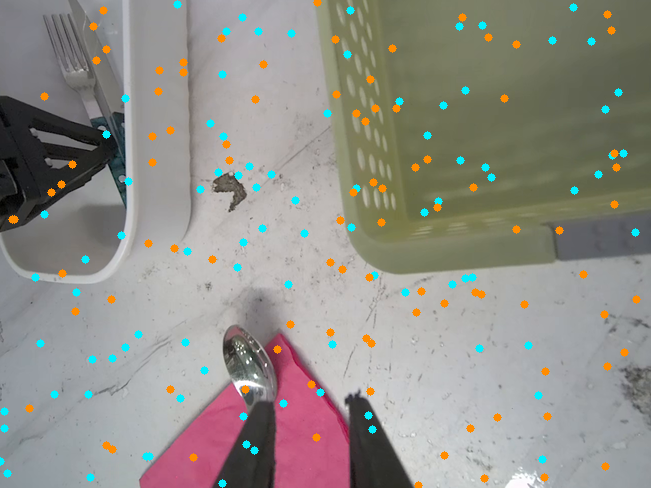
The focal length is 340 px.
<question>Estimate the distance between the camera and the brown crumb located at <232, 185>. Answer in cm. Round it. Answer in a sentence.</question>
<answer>The brown crumb located at <232, 185> sits 26 cm from the camera.</answer>
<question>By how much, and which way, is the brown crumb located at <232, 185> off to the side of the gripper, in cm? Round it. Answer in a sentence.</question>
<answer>Laterally, the brown crumb located at <232, 185> lies away from the gripper tips by 5 cm left.</answer>
